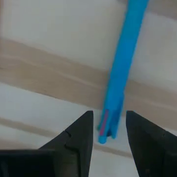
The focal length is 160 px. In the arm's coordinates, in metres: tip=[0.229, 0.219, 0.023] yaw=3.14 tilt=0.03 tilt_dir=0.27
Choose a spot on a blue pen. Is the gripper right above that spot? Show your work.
Blue pen: pixel (119, 74)
Spot straight below the gripper: (108, 99)
Offset right in the image ≈ 0.008 m
Offset up in the image ≈ 0.022 m
Image right, in the arm's axes = (cos(yaw), sin(yaw)) = (cos(3.14), sin(3.14)) = (-1.000, 0.002)
Image up, in the arm's axes = (-sin(yaw), cos(yaw)) = (-0.002, -1.000)
Move = offset right · image right + offset up · image up = 0.008 · (-1.000, 0.002) + 0.022 · (-0.002, -1.000) = (-0.008, -0.022) m
New position = tip + move = (0.229, 0.219) + (-0.008, -0.022) = (0.221, 0.197) m
Length of the move = √((-0.008)² + (-0.022)²) = 0.023 m
Lined up (within 0.02 m)? 0.023 ≥ 0.02, so no
